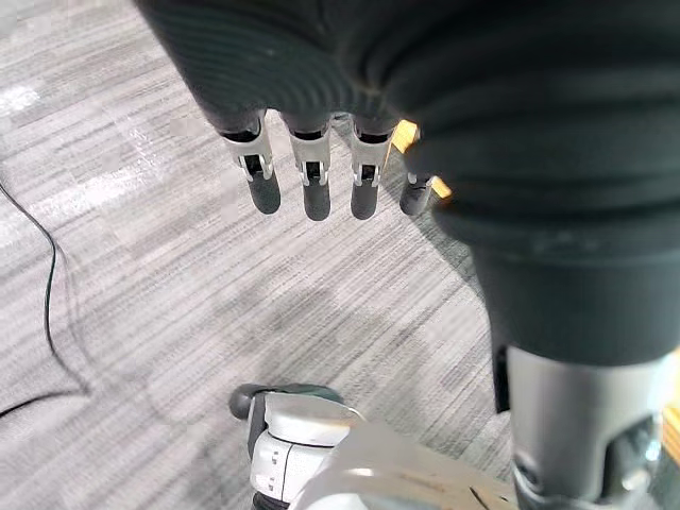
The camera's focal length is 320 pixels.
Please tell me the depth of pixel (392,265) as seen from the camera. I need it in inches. 26.1
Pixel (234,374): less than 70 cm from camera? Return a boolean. True
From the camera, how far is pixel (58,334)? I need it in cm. 51.5
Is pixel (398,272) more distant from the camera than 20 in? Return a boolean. True
